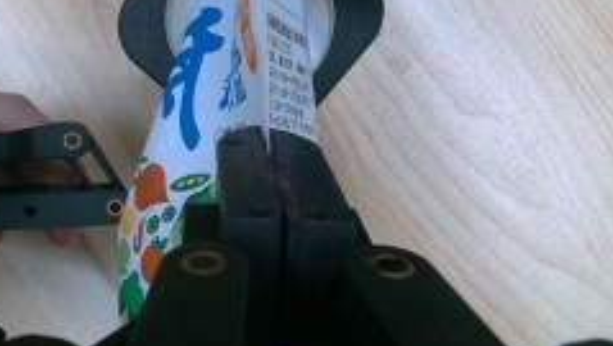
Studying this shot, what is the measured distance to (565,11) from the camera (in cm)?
28.2

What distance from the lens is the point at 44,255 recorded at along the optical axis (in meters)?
0.260

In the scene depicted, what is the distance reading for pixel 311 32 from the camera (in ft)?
0.622

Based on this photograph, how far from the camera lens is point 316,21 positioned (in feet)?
0.622

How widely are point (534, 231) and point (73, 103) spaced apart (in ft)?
0.758

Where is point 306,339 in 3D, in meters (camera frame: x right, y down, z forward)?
(0.000, 0.025, 0.085)

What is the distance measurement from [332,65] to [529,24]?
13.7cm

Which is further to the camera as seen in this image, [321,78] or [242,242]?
[321,78]

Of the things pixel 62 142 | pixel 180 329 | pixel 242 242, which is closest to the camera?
pixel 180 329

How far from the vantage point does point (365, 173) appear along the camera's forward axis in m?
0.276

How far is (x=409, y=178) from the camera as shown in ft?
0.913

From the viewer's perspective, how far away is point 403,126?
27.7 centimetres

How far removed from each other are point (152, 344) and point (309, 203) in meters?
0.034

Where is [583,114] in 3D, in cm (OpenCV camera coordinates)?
(12.9, -2.8, 28.6)

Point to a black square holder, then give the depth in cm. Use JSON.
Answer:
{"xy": [155, 8], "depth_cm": 18.2}

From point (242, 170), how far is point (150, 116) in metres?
0.184

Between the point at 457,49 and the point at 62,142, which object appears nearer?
the point at 62,142

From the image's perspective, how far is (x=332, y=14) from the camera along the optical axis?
0.189 metres
